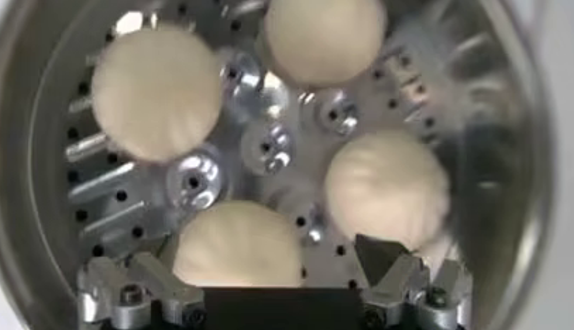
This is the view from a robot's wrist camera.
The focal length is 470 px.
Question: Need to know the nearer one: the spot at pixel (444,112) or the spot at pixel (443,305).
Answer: The spot at pixel (443,305).

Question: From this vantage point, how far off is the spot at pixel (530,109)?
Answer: 0.266 m.

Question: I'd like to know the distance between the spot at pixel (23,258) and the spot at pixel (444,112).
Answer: 0.261 m.

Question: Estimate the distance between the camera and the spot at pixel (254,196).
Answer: 0.295 m.

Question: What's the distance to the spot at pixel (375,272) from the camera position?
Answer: 0.197 m.

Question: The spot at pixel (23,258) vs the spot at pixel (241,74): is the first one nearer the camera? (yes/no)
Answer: Yes.

